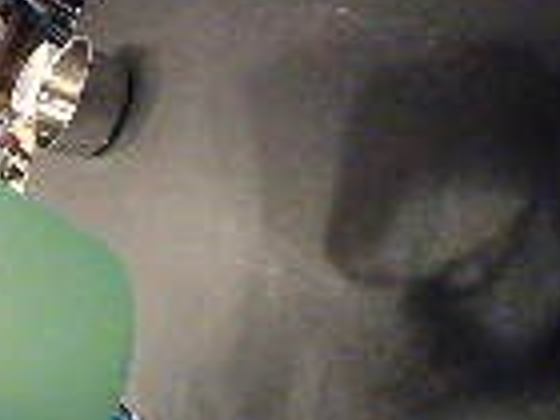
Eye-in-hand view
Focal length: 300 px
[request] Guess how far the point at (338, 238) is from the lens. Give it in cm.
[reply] 25.0
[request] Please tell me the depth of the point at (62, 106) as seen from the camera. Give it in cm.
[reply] 41.9
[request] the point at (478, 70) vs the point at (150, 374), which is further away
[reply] point at (150, 374)
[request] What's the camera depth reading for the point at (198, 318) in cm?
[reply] 30.0
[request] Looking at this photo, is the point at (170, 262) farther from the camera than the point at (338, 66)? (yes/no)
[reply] yes
